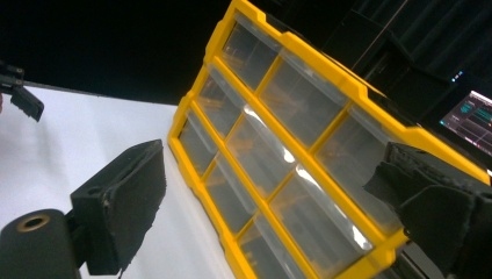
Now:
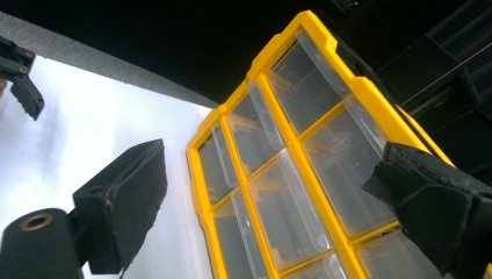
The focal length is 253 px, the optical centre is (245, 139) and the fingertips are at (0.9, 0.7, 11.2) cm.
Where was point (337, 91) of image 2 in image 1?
[273, 48]
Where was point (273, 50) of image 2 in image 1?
[219, 34]
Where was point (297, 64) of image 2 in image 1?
[243, 43]
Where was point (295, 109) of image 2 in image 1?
[248, 76]
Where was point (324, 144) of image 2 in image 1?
[279, 97]
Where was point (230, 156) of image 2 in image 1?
[206, 129]
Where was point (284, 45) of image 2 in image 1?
[228, 28]
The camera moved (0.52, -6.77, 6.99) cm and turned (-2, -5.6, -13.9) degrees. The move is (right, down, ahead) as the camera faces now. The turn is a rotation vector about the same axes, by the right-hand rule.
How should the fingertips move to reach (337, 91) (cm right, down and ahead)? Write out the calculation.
Match in image 1: (273, 48)
Lens distortion: small
With the camera's turn undone = (273, 48) rotated by (2, 5.6, 13.9) degrees = (322, 49)
Shift in y = 49 - 91 = -42 px
Pixels from centre = 49 - 139 = -90 px
Depth = (focal length * move down - pixels from centre * move ahead) / shift = (253 * (-6.77) - (-90) * 6.99) / (-42) = (-1712.81 - (-629.1)) / (-42) = -1083.71 / (-42) = 25.8 cm
Right of the camera = (x - centre x) * depth / focal length = (337 - 245) * 25.8 / 253 = 9.4 cm
Down from the camera = (y - centre y) * depth / focal length = (91 - 139) * 25.8 / 253 = -4.9 cm
From the fingertips = (right, down, depth) - fingertips = (9.4, -4.9, 25.8) - (0.9, 0.7, 11.2) = (8.5, -5.6, 14.6) cm
Is that point where the fingertips would close? no
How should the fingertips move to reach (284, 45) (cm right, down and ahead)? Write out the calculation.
Match in image 1: (228, 28)
Lens distortion: small
With the camera's turn undone = (228, 28) rotated by (2, 5.6, 13.9) degrees = (281, 19)
Shift in y = 19 - 45 = -26 px
Pixels from centre = 19 - 139 = -120 px
Depth = (focal length * move down - pixels from centre * move ahead) / shift = (253 * (-6.77) - (-120) * 6.99) / (-26) = (-1712.81 - (-838.8)) / (-26) = -874.01 / (-26) = 33.6 cm
Right of the camera = (x - centre x) * depth / focal length = (284 - 245) * 33.6 / 253 = 5.2 cm
Down from the camera = (y - centre y) * depth / focal length = (45 - 139) * 33.6 / 253 = -12.5 cm
From the fingertips = (right, down, depth) - fingertips = (5.2, -12.5, 33.6) - (0.9, 0.7, 11.2) = (4.3, -13.2, 22.4) cm
Is that point where the fingertips would close? no
